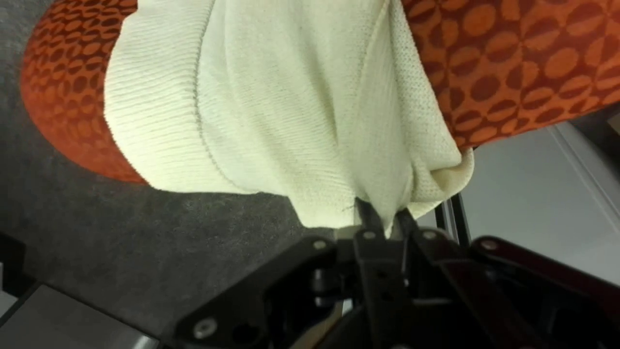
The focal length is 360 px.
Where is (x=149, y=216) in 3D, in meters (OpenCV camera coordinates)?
(-0.888, 0.227, 1.955)

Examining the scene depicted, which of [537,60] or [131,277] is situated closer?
[537,60]

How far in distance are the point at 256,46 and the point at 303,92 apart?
0.111ft

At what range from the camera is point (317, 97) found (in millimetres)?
164

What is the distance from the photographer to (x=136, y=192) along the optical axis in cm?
184.8

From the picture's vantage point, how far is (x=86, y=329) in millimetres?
2645

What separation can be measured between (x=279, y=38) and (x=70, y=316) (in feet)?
10.68

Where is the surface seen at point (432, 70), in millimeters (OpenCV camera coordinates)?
(53, -46, 157)

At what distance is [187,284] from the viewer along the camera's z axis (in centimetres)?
231.7

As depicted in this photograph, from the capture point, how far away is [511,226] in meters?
0.75

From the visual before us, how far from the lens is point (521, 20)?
14.5cm

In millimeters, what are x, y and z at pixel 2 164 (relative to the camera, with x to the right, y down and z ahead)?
(-1666, -60, 1917)

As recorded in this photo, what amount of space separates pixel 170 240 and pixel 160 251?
6.03 inches

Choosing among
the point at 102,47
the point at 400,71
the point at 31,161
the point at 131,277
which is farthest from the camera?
the point at 131,277

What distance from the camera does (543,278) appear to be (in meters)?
0.10

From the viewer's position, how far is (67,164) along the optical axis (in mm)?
1808

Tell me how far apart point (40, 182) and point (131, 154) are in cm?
220.7

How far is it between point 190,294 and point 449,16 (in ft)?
8.39

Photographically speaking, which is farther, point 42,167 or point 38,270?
point 38,270

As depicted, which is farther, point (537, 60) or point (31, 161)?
point (31, 161)

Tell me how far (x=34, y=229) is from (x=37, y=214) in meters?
0.18

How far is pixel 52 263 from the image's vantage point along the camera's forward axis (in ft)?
8.19

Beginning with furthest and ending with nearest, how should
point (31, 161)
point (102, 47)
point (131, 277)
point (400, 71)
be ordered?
point (131, 277) → point (31, 161) → point (102, 47) → point (400, 71)
